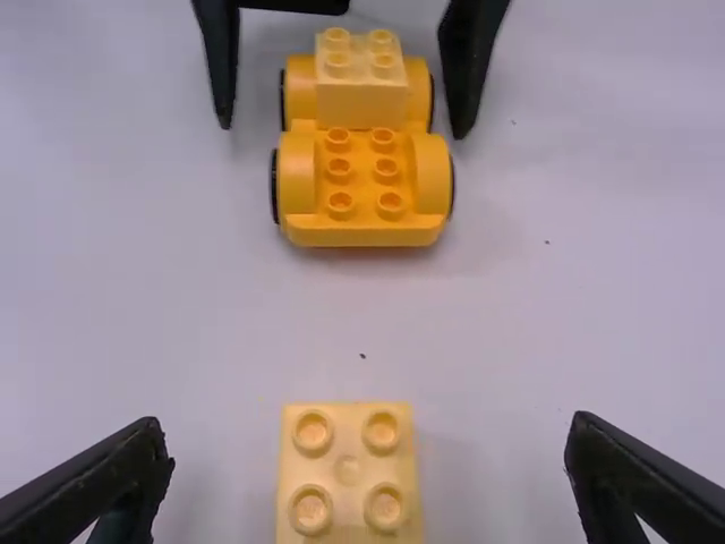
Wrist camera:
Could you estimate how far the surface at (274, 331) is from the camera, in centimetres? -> Approx. 14.1 centimetres
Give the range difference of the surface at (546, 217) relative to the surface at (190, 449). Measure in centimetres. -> Approx. 5.7 centimetres
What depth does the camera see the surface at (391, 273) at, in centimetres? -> Approx. 15.6 centimetres
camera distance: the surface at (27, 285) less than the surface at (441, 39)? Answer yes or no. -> Yes
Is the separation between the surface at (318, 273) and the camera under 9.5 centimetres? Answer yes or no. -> No
